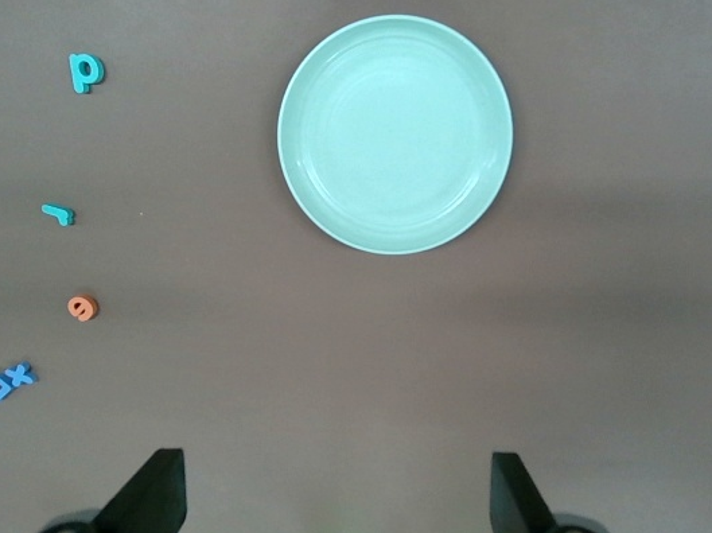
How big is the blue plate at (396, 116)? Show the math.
Physical size ≈ 19.8 cm
Edge pixels: (395, 15), (395, 253)
Size in the image = 253 - 15 = 238 px
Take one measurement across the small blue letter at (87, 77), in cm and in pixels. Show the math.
Physical size ≈ 3.3 cm
Edge pixels: (87, 54), (87, 93)
Size in the image = 93 - 54 = 39 px
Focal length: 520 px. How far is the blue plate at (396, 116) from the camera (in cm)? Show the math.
Depth = focal length × physical size / size in the image = 520 × 19.8 / 238 = 43.3 cm
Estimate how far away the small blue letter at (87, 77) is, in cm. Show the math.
Depth = focal length × physical size / size in the image = 520 × 3.3 / 39 = 44.0 cm
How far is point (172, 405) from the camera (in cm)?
57.4
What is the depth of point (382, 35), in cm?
42.3
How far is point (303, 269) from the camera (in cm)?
51.1
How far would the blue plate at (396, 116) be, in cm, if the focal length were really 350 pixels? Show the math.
Depth = focal length × physical size / size in the image = 350 × 19.8 / 238 = 29.1 cm
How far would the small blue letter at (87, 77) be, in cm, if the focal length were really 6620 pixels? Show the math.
Depth = focal length × physical size / size in the image = 6620 × 3.3 / 39 = 560.2 cm
